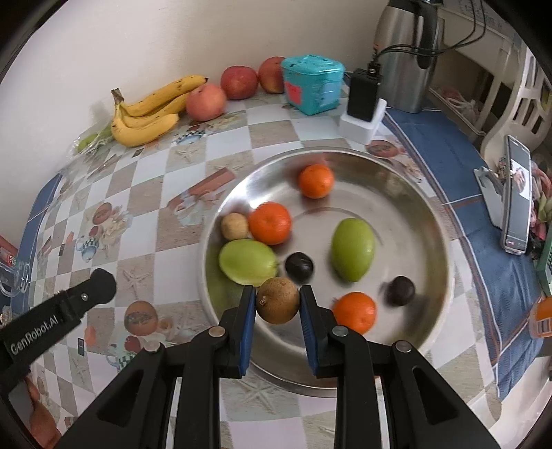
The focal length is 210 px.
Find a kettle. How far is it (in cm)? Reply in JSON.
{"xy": [399, 86], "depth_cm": 26.4}
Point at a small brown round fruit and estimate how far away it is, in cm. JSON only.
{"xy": [276, 303], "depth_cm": 10.5}
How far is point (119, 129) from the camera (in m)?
0.295
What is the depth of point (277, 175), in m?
0.217
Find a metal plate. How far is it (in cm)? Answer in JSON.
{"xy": [368, 190], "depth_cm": 21.2}
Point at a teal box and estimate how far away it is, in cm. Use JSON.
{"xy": [313, 78], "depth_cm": 23.0}
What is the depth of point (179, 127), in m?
0.324
